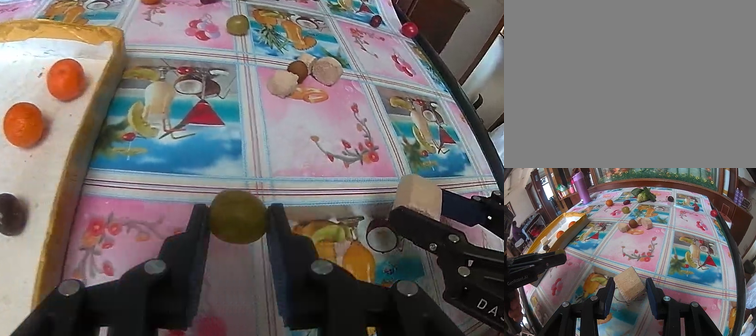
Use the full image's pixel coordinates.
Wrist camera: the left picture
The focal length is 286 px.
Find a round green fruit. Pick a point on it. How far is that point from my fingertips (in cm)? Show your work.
Where the fingertips would meet: pixel (235, 213), depth ≈ 13.1 cm
Round green fruit: pixel (239, 221), depth ≈ 11.0 cm
Forward = object depth − fingertip depth = 11.0 − 13.1 = -2.1 cm
Right of the fingertips ≈ 0.2 cm
Down from the fingertips ≈ -0.2 cm
Distance = √(forward² + right² + down²) = √((-2.1)² + 0.2² + (-0.2)²) = 2.1 cm
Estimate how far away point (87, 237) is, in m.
0.156
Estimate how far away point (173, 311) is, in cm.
6.2
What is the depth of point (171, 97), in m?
0.239
